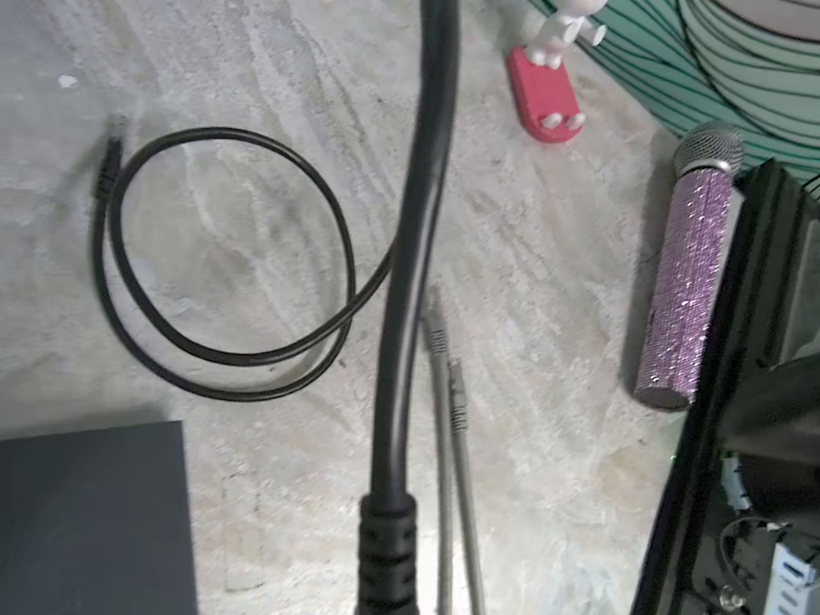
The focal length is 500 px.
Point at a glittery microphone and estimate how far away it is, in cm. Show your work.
Pixel: (710, 150)
Edges: (664, 408), (714, 121)
Apparent span = √((714 - 664)² + (408 - 121)²) = 291 px
True span ≈ 23.2 cm
Distance = focal length × true span / apparent span = 500 × 23.2 / 291 = 39.9 cm
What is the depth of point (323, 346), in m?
0.295
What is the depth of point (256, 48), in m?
0.323
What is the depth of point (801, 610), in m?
0.374
